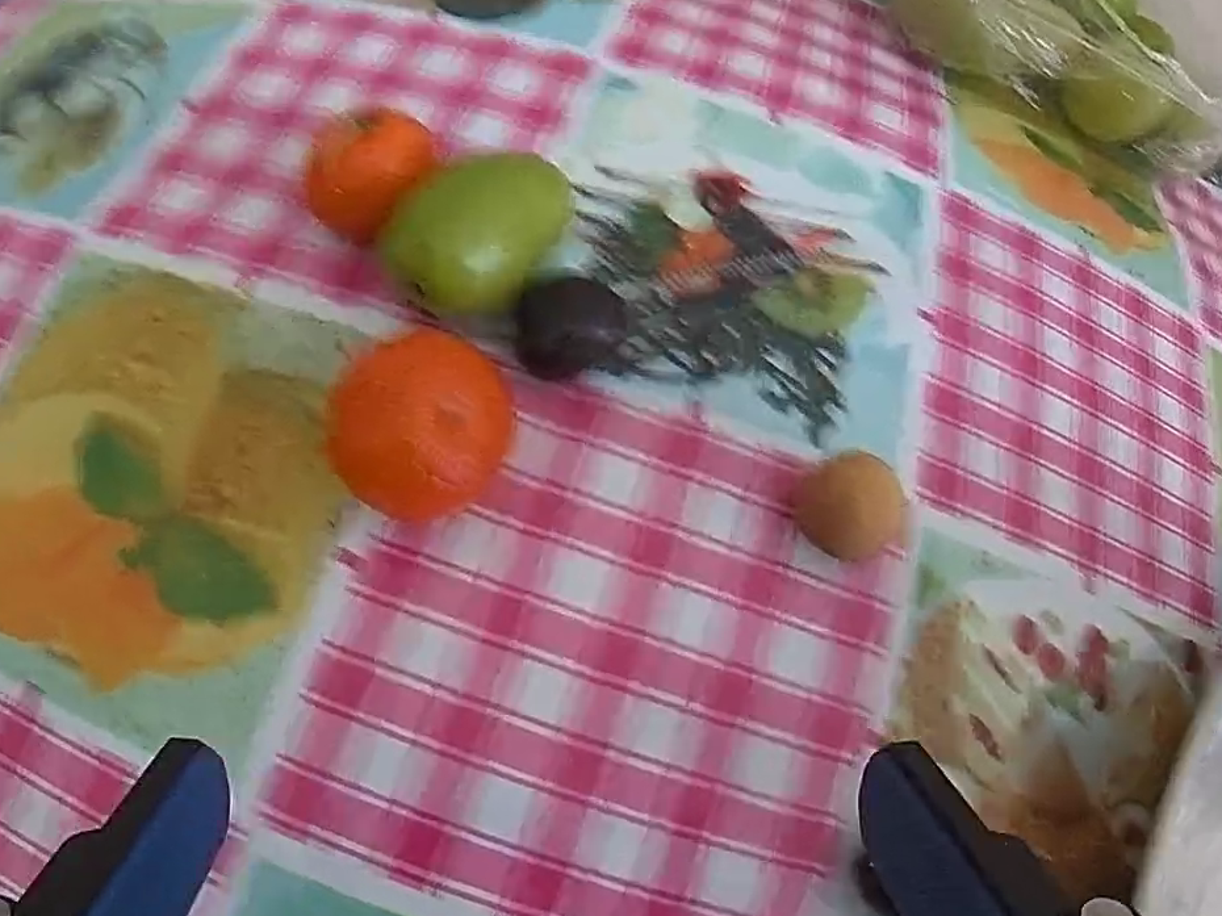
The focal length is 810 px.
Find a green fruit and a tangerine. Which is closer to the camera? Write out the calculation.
Green fruit: at (480, 224), depth ≈ 17.9 cm
Tangerine: at (422, 413), depth ≈ 15.7 cm
Comparison: 15.7 < 17.9
Closer to the camera: tangerine
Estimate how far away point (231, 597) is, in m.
0.17
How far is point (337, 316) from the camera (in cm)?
20.1
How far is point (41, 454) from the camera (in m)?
0.18
